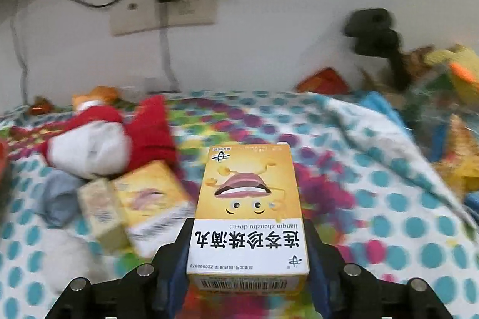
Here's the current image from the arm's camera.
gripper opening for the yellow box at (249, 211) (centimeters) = 4.9
